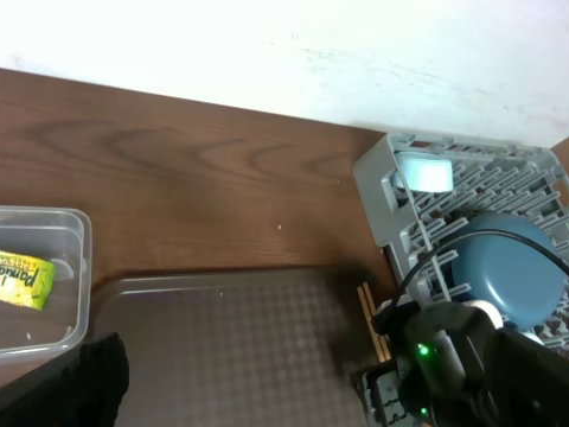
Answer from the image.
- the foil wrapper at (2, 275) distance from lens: 0.393 m.
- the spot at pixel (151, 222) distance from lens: 0.511 m.
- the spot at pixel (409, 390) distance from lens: 0.382 m.
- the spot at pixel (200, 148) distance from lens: 0.593 m.
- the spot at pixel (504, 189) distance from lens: 0.794 m.
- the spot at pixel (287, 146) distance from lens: 0.663 m.
